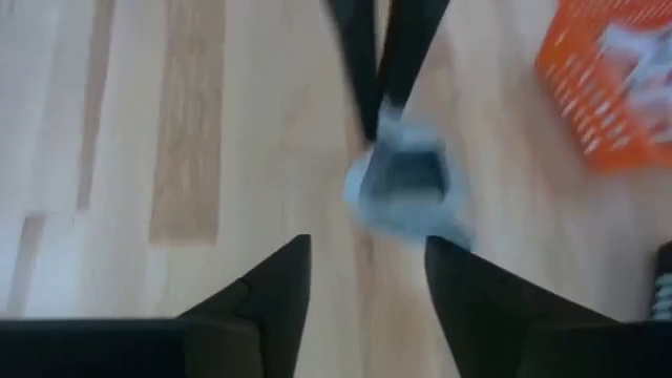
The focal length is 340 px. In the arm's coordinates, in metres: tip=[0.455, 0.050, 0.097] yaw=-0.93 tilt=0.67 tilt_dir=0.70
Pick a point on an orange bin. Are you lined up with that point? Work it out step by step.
Orange bin: pixel (616, 146)
Where the gripper would land if it went straight down: (364, 272)
Gap right in the image ≈ 0.139 m
Gap up in the image ≈ 0.064 m
Image right, in the arm's axes = (cos(yaw), sin(yaw)) = (cos(-0.93), sin(-0.93)) = (0.598, -0.802)
Image up, in the arm's axes = (-sin(yaw), cos(yaw)) = (0.802, 0.598)
Move = gap right × image right + gap up × image up = 0.139 × (0.598, -0.802) + 0.064 × (0.802, 0.598) = (0.134, -0.073) m
Target = tip + move = (0.455, 0.050) + (0.134, -0.073) = (0.589, -0.023) m
Distance to move = √(0.134² + (-0.073)²) = 0.153 m
Lined up (within 0.02 m)? 0.153 ≥ 0.02, so no
